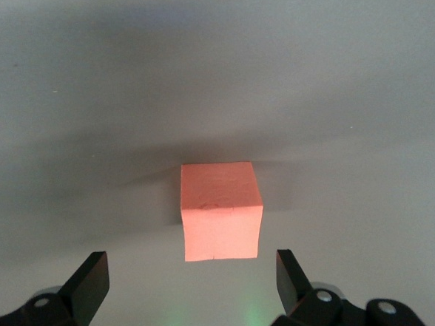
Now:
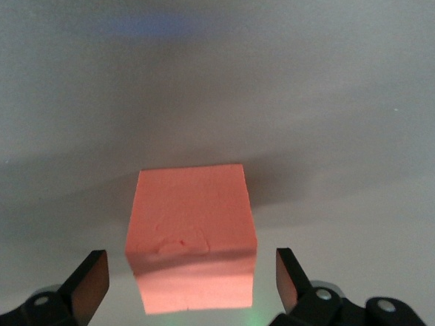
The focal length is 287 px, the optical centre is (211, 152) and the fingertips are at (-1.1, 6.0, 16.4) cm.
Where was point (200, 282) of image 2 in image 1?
[225, 235]
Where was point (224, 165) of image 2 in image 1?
[239, 162]
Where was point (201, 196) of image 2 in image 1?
[225, 180]
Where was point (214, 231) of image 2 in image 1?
[235, 199]
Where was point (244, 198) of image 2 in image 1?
[254, 182]
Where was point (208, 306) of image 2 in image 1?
[228, 256]
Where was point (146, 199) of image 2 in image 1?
[188, 182]
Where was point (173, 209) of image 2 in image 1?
[207, 187]
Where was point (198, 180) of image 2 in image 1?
[222, 171]
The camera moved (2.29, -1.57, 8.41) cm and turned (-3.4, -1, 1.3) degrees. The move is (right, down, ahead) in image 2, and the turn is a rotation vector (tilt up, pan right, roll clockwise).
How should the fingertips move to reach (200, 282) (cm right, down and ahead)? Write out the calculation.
Match in image 1: (225, 235)
Lens distortion: small
With the camera's turn undone = (225, 235) rotated by (3.4, 1, -1.3) degrees = (231, 217)
Parallax in y = 217 - 282 = -65 px
Pixels from centre = 217 - 152 = 65 px
Depth = (focal length * move down - pixels from centre * move ahead) / parallax = (287 * (-1.57) - 65 * 8.41) / (-65) = (-450.59 - 546.65) / (-65) = -997.24 / (-65) = 15.3 cm
Right of the camera = (x - centre x) * depth / focal length = (200 - 211) * 15.3 / 287 = -0.6 cm
Down from the camera = (y - centre y) * depth / focal length = (282 - 152) * 15.3 / 287 = 6.9 cm
Offset = (right, down, depth) - fingertips = (-0.6, 6.9, 15.3) - (-1.1, 6.0, 16.4) = (0.5, 0.9, -1.1) cm
Would closing now pinch that exact spot? yes
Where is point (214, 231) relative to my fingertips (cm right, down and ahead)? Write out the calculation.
Match in image 1: (235, 199)
Lens distortion: small
With the camera's turn undone = (235, 199) rotated by (3.4, 1, -1.3) degrees = (241, 181)
Parallax in y = 181 - 231 = -50 px
Pixels from centre = 181 - 152 = 29 px
Depth = (focal length * move down - pixels from centre * move ahead) / parallax = (287 * (-1.57) - 29 * 8.41) / (-50) = (-450.59 - 243.89) / (-50) = -694.48 / (-50) = 13.9 cm
Right of the camera = (x - centre x) * depth / focal length = (214 - 211) * 13.9 / 287 = 0.1 cm
Down from the camera = (y - centre y) * depth / focal length = (231 - 152) * 13.9 / 287 = 3.8 cm
Offset = (right, down, depth) - fingertips = (0.1, 3.8, 13.9) - (-1.1, 6.0, 16.4) = (1.2, -2.2, -2.5) cm
Would closing now pinch that exact spot? no
